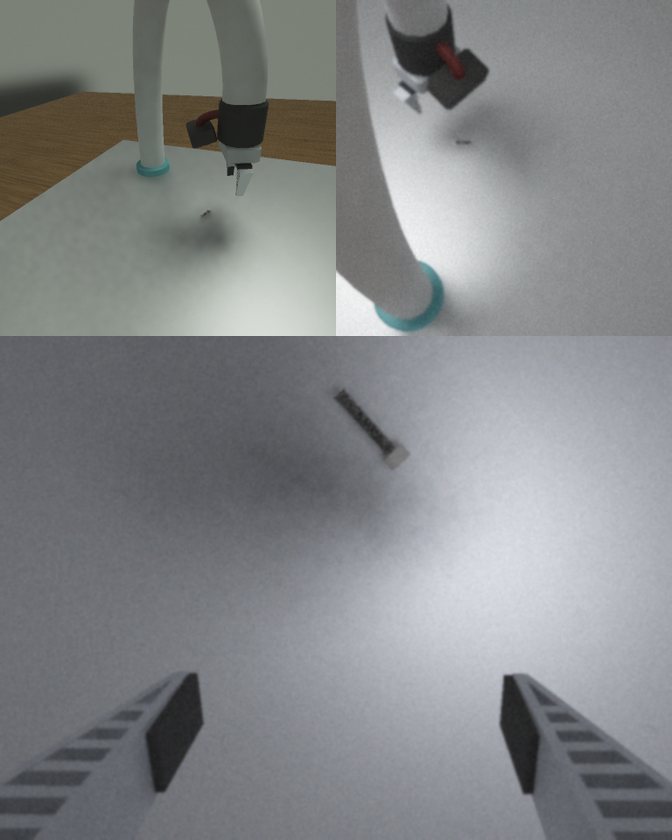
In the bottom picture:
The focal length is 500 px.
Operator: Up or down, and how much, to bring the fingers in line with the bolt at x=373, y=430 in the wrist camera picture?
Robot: Up by 0.050 m.
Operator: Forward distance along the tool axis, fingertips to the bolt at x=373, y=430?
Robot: ~0.066 m.
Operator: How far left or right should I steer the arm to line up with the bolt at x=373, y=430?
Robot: Right by 0.003 m.
